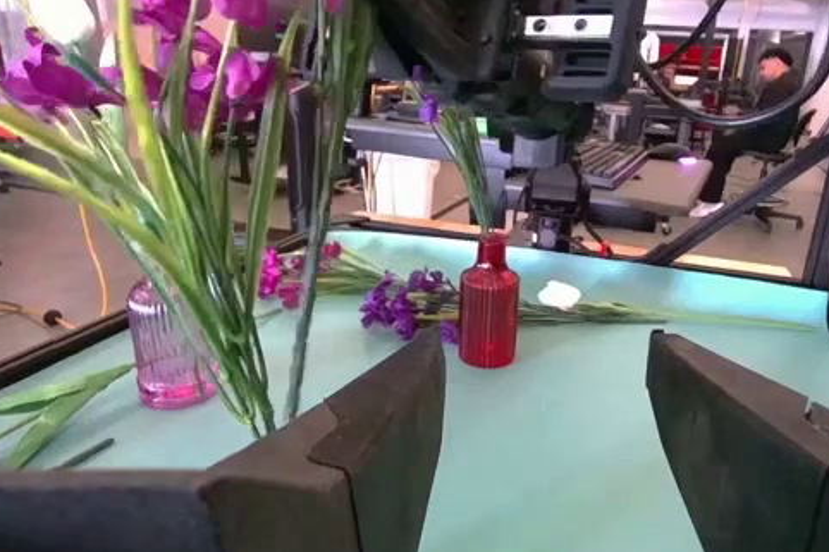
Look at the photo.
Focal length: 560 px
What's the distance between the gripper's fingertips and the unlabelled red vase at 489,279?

415 millimetres

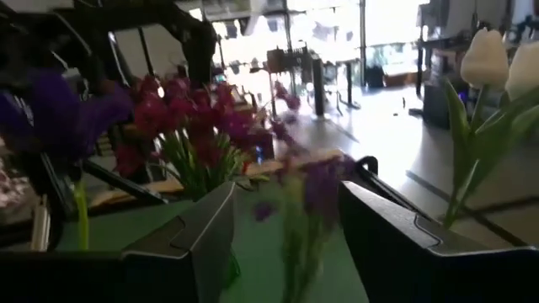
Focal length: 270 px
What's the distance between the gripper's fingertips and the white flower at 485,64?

209 millimetres

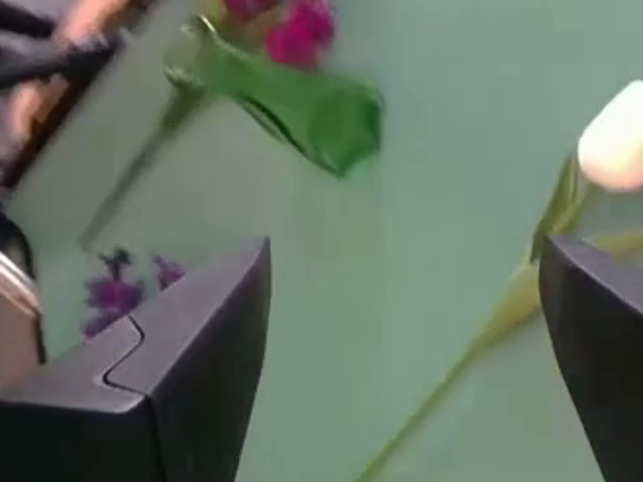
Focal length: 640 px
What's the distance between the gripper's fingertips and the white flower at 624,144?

188 millimetres

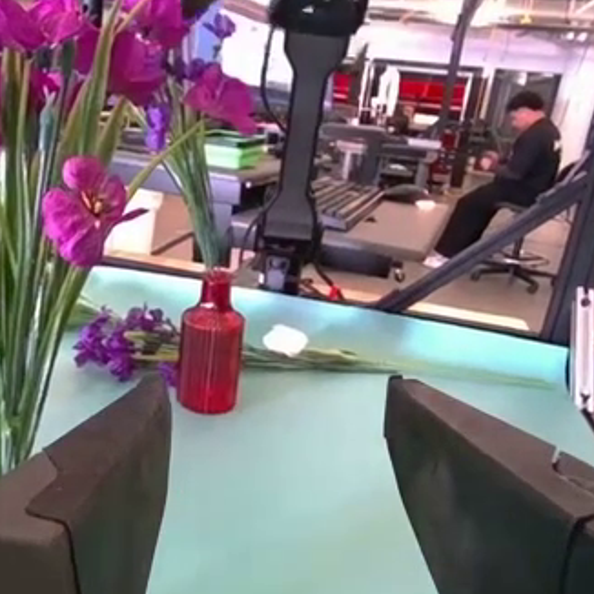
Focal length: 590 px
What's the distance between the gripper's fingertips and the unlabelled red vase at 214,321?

414 millimetres

